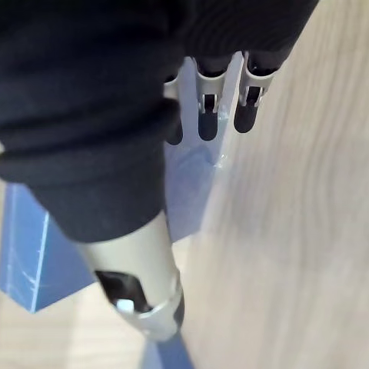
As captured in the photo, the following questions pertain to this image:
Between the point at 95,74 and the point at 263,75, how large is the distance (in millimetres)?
89

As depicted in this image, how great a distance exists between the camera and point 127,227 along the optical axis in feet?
0.182

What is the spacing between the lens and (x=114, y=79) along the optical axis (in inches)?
1.76

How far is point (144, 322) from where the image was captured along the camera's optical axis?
0.068 metres

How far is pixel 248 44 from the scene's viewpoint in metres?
0.065

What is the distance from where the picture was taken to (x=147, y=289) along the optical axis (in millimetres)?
63

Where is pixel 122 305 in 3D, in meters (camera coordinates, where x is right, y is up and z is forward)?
(-0.017, -0.033, 0.063)

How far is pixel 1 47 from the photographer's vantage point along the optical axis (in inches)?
1.57

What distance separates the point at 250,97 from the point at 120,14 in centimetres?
10.1

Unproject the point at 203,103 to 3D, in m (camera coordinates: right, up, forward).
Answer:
(0.011, 0.049, 0.145)

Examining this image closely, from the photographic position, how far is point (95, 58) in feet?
0.139

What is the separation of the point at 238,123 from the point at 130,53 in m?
0.116

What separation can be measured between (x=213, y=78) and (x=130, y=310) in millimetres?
115

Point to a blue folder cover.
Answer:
[45,253]

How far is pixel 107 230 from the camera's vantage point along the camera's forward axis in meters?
0.055
